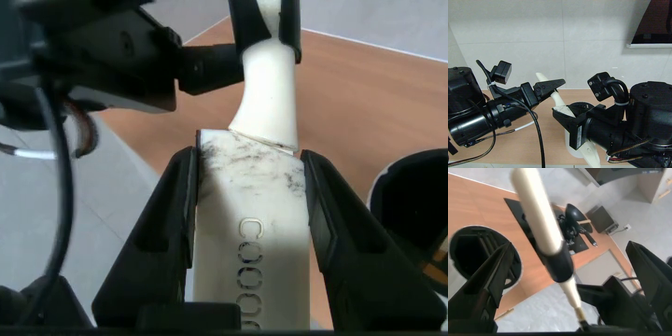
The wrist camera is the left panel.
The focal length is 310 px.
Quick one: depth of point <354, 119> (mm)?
Point <354, 119> sits about 614 mm away.
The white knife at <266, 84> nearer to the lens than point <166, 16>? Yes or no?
Yes.
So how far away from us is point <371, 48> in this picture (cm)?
Point <371, 48> sits about 75.9 cm away.
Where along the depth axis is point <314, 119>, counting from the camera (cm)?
64.3 cm, roughly.
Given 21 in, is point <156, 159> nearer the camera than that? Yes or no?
No.
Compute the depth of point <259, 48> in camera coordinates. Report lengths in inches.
About 5.6 in.
